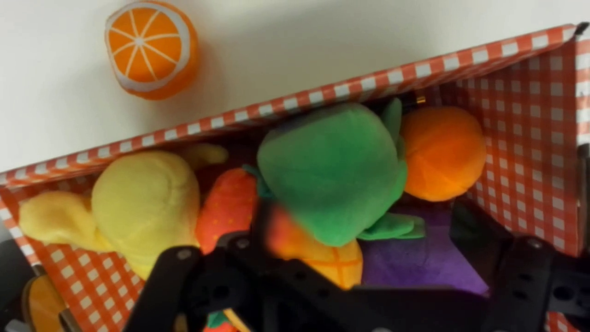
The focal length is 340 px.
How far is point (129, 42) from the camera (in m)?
0.186
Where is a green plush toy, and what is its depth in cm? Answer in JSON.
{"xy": [329, 166], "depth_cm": 14.2}
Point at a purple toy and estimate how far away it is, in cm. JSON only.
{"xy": [415, 258], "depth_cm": 18.5}
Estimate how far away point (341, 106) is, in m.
0.148
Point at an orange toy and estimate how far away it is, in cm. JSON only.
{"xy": [442, 152], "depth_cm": 18.1}
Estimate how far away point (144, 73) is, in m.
0.189
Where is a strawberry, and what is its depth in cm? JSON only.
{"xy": [227, 208], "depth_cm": 15.9}
